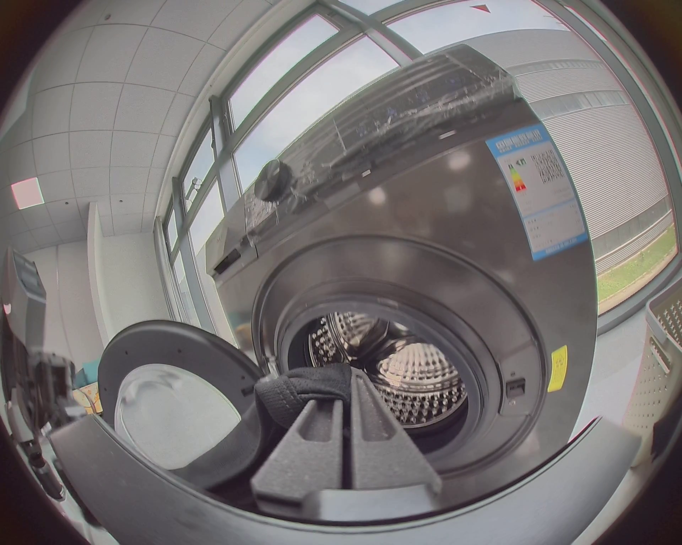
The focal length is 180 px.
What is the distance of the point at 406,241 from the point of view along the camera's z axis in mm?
166

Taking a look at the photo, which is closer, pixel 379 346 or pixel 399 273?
pixel 399 273

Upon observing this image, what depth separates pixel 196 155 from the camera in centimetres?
174.3

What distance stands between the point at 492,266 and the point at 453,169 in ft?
0.292

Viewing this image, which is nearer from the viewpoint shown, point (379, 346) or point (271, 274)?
point (271, 274)

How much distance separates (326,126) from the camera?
0.598 feet

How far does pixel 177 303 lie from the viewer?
8.376 ft

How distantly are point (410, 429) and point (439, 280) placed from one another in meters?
0.329

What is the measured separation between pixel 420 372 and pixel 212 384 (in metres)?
0.508

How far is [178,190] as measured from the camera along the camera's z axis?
2.128m

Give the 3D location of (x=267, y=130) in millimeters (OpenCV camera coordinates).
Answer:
(-569, -1082, 1134)

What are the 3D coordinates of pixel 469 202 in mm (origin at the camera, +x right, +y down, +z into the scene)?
(106, -59, 130)

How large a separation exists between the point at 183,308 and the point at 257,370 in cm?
350.5

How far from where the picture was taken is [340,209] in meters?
0.188

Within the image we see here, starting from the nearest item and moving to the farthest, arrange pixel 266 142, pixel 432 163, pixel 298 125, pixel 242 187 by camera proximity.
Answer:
pixel 432 163 → pixel 298 125 → pixel 266 142 → pixel 242 187

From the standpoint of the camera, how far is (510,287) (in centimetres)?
12.5

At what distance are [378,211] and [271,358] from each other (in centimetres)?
32.5

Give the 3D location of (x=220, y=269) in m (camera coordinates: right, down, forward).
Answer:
(-0.256, -0.005, 0.344)

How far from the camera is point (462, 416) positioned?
20.6 cm

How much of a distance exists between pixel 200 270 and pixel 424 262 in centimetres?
265.6

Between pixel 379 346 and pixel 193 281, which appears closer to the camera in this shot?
pixel 379 346

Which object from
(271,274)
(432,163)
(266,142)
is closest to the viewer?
(432,163)

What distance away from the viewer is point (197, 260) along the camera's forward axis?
2.044 m
